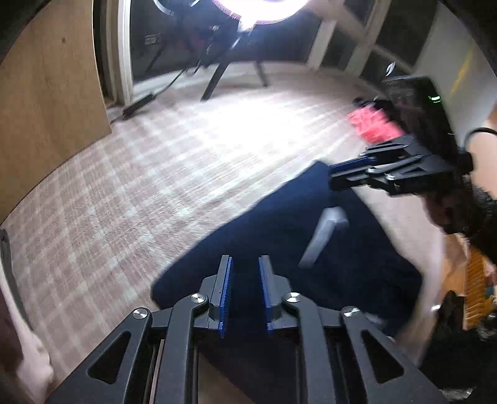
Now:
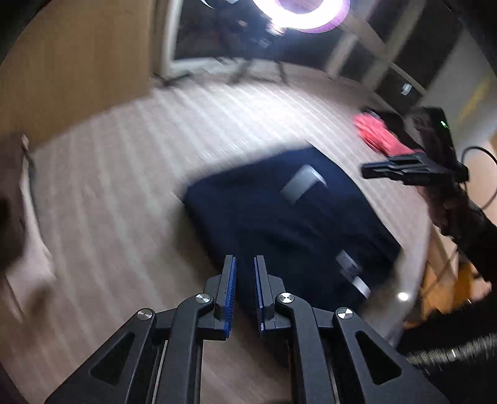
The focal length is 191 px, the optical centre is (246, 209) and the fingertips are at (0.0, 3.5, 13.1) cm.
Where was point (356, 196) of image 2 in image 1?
[372, 227]
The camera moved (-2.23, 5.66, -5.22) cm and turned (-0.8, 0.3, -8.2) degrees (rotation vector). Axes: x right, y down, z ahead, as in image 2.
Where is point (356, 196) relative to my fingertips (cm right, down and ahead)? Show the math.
Match in image 1: (372, 227)
Lens distortion: too large to triangulate
Estimated depth ~ 25.1 cm
Right of the camera ~ 16.4 cm
Down from the camera ~ -1.9 cm
Offset = (right, down, depth) - fingertips = (16.4, -1.9, 25.1) - (0.0, 3.5, 13.1) = (16.4, -5.4, 12.0) cm
Between the fingers? no
